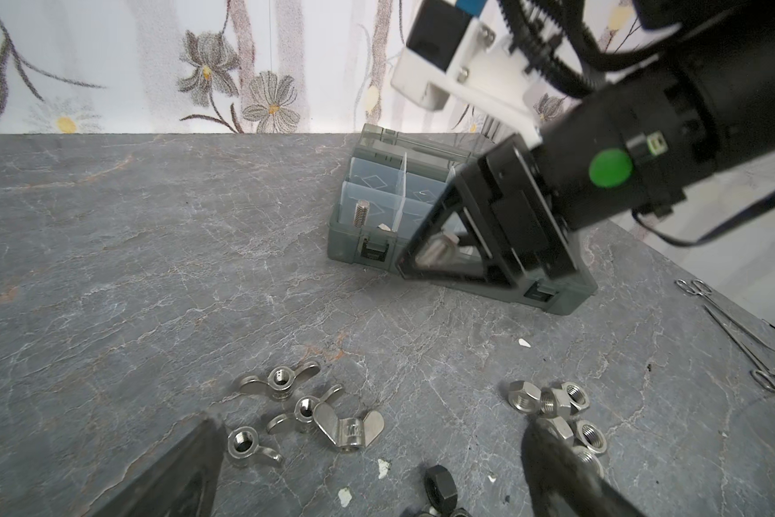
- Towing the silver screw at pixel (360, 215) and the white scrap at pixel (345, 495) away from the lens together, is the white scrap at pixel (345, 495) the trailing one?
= yes
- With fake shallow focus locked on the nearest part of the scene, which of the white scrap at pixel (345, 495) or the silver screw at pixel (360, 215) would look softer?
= the silver screw
